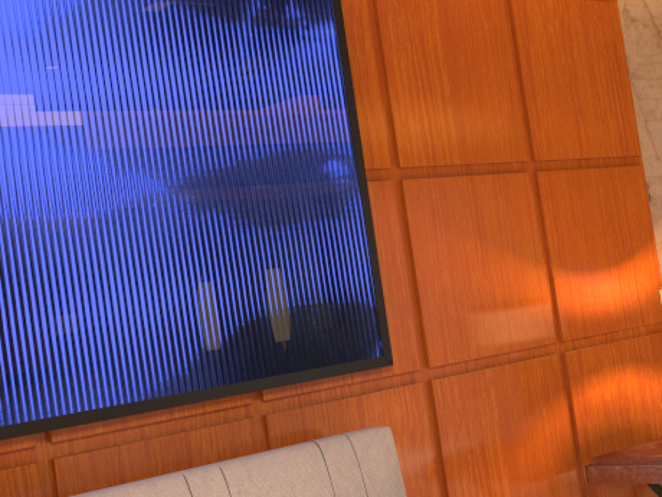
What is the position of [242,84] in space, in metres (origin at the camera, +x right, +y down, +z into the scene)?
(-0.31, -0.59, 4.57)

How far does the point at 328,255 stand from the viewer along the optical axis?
4.71 m

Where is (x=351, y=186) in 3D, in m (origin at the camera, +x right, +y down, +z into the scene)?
(0.08, -0.23, 4.82)

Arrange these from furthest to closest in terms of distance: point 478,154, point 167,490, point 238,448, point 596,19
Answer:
point 596,19, point 478,154, point 238,448, point 167,490

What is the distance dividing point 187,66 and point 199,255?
66cm

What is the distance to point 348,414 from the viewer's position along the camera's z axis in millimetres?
4741

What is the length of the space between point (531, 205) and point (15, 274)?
241cm

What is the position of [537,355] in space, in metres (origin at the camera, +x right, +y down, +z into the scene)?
(0.89, 0.46, 5.43)

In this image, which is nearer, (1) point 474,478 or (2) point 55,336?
(2) point 55,336

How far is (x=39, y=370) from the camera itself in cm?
397

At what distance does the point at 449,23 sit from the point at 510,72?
0.39m

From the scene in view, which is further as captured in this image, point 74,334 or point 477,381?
point 477,381

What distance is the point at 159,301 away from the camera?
4.25m

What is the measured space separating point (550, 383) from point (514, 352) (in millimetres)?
233

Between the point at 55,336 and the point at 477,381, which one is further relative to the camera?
the point at 477,381

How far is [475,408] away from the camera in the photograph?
514 cm

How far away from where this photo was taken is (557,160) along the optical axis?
5676 millimetres

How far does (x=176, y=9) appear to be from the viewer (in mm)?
4440

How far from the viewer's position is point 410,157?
16.7 ft

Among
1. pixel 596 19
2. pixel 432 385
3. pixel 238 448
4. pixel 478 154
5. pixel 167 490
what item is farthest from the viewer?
pixel 596 19

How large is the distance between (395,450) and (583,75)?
222 centimetres

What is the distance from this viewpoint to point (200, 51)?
4.48 m

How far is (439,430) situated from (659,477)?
0.89 metres
